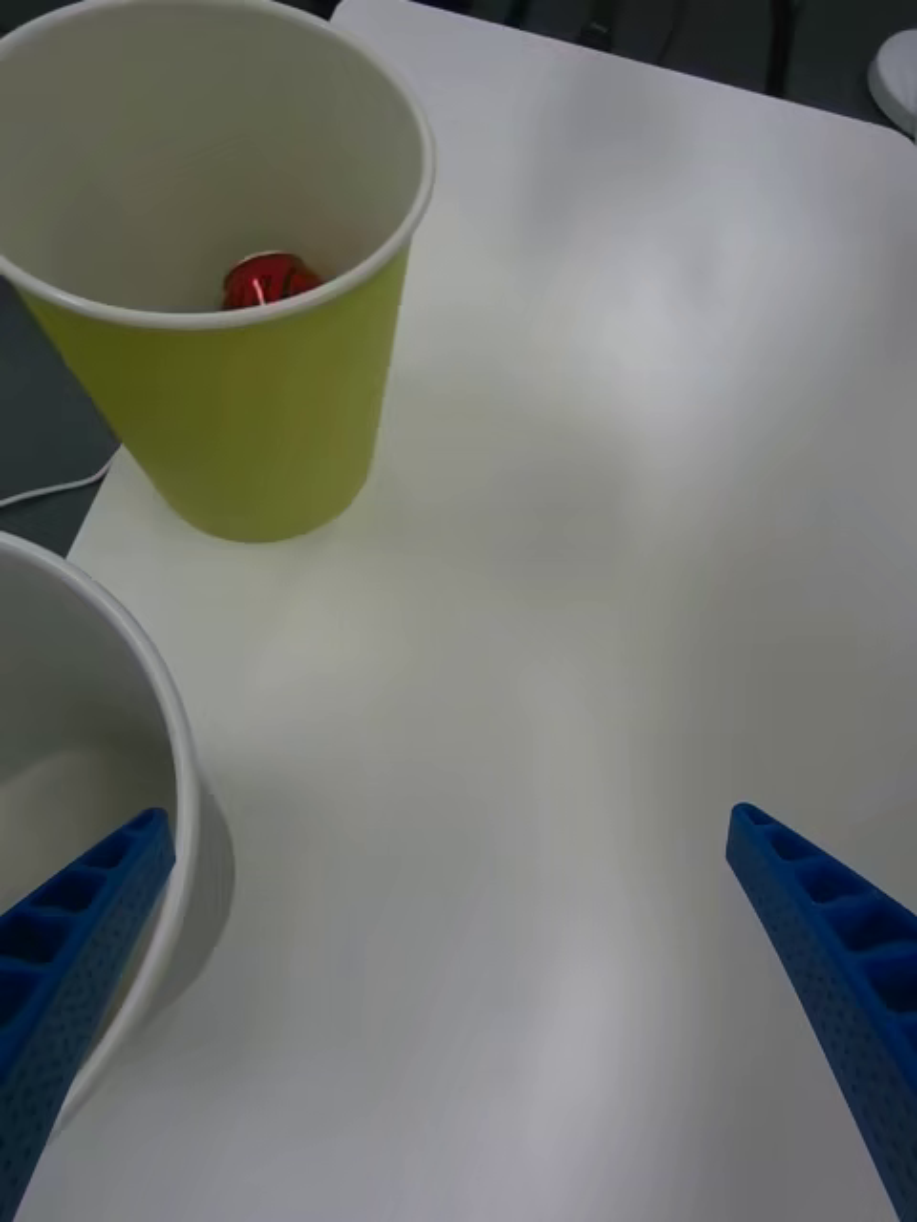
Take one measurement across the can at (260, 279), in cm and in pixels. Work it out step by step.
Physical size ≈ 5.3 cm
Endpoints: (224, 286), (309, 271)
Apparent size = √((309 - 224)² + (286 - 271)²) = 86 px
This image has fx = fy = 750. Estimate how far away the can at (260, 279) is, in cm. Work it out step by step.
Distance = focal length × physical size / apparent size = 750 × 5.3 / 86 = 46.2 cm
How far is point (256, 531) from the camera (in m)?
0.491
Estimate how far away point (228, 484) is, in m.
0.423
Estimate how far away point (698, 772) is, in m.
0.483
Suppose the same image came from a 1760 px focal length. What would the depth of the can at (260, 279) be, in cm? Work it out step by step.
Distance = focal length × physical size / apparent size = 1760 × 5.3 / 86 = 108.5 cm
